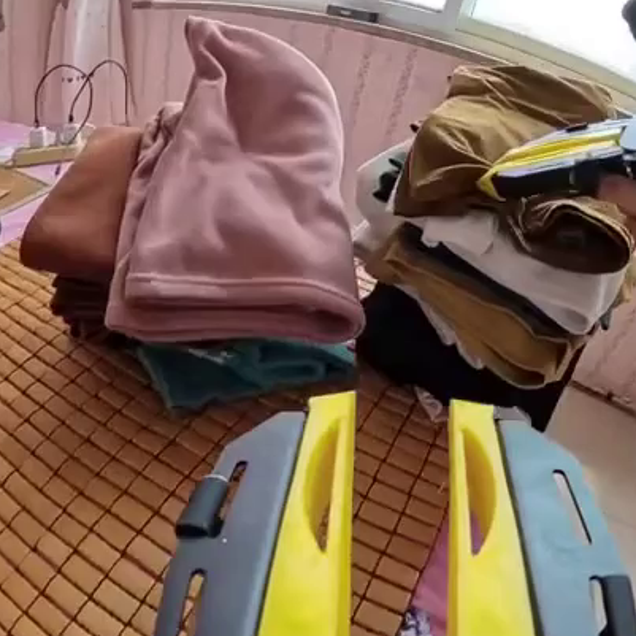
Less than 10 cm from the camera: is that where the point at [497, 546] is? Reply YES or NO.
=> YES
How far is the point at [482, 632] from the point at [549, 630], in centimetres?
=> ~1.1 cm
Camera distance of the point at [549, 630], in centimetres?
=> ~5.1 cm
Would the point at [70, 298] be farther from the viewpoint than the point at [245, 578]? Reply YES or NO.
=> YES
